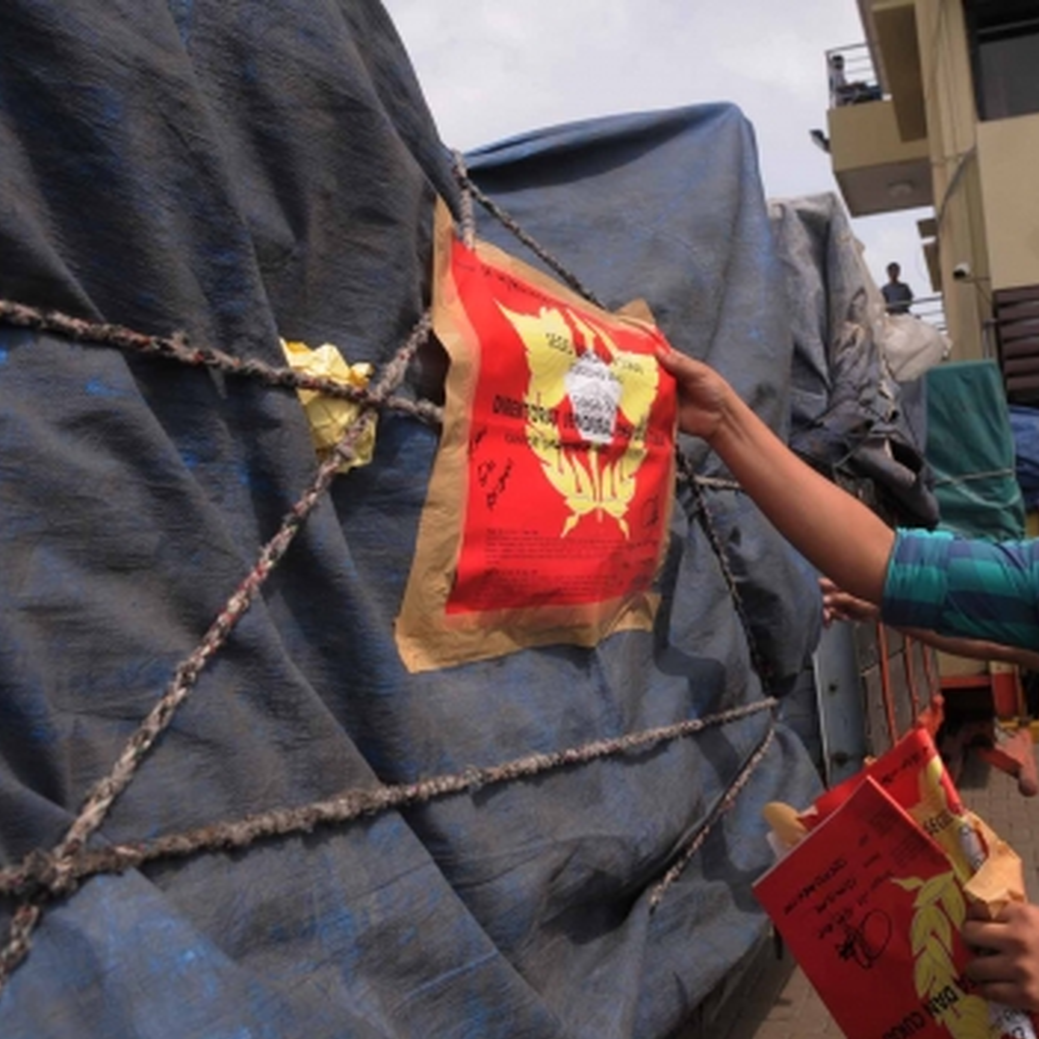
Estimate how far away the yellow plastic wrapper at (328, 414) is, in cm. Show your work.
Opposite edges: (323, 344), (362, 467)
Real size ≈ 14.4 cm
Size in pixels = √((362 - 323)² + (467 - 344)²) = 129 px
Focal length ≈ 1190 px
Distance from the camera = focal length × real size / size in pixels = 1190 × 14.4 / 129 = 132.8 cm
